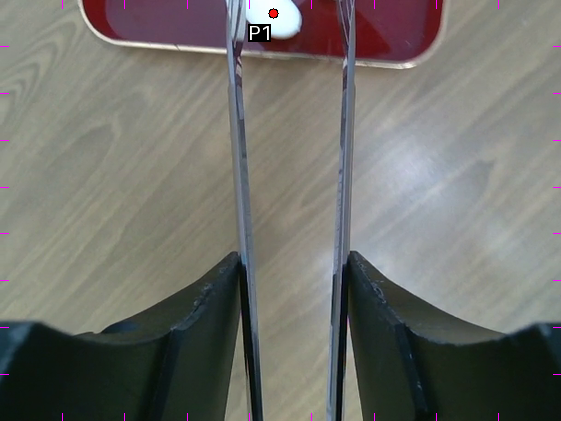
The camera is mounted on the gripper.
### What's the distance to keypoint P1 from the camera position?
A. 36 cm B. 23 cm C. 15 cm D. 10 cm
B.

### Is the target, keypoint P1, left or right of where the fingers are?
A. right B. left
B.

